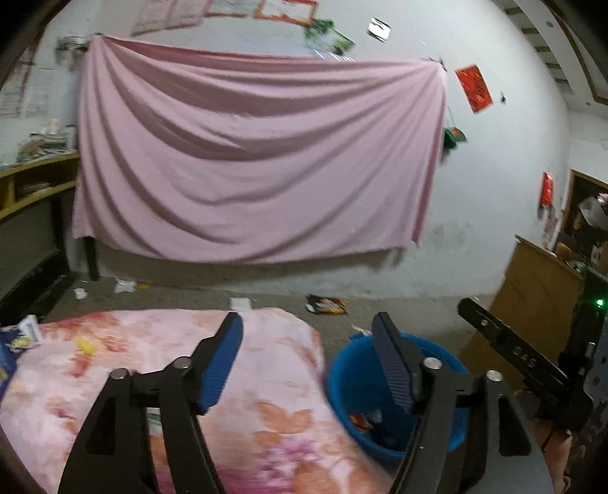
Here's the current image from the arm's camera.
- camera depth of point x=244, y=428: 17.4 cm
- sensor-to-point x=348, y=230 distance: 108.6 cm
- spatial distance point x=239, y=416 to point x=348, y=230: 98.1 cm
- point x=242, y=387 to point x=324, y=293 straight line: 111.3 cm
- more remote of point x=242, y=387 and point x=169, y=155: point x=169, y=155
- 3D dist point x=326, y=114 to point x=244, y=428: 105.5 cm
